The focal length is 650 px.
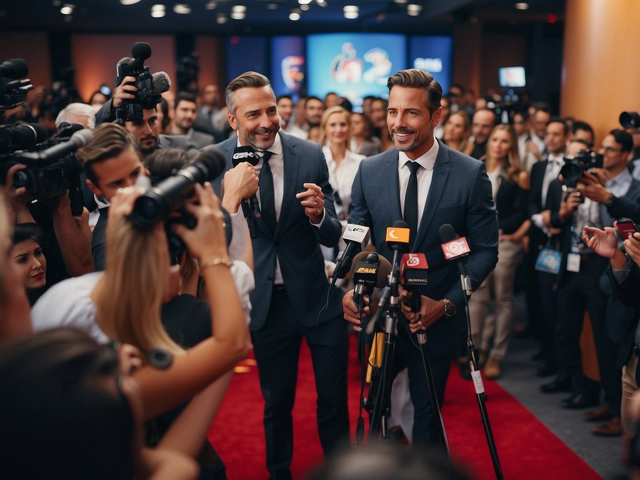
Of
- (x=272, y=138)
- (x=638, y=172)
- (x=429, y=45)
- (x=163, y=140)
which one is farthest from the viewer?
(x=429, y=45)

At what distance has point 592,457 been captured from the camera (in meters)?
3.27

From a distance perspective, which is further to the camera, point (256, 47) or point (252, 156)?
point (256, 47)

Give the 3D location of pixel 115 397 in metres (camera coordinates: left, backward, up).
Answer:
(0.32, -1.02, -0.24)

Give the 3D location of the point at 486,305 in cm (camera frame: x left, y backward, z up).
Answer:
(-119, -462, -47)

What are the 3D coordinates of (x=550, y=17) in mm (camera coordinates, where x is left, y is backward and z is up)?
(-5015, -14070, 4851)

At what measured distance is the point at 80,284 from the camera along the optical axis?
1496 millimetres

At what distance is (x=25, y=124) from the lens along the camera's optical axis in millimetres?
2335

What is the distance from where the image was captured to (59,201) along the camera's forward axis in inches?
92.6

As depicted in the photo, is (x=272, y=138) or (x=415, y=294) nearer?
(x=415, y=294)

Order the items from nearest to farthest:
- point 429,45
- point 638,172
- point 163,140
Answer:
1. point 163,140
2. point 638,172
3. point 429,45

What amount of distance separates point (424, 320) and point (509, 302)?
2404mm

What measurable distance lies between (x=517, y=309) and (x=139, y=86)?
4.70m

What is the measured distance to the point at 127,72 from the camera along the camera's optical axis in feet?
9.01

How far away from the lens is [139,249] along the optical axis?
1364 millimetres

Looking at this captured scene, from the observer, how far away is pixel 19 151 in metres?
2.50

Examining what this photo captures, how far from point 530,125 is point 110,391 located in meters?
7.10

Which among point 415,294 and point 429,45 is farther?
point 429,45

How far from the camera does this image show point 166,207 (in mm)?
1310

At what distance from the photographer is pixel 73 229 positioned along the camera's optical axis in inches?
95.5

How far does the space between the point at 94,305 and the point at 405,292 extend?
3.67 ft

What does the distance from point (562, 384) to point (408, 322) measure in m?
2.15

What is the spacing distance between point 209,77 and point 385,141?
12754mm
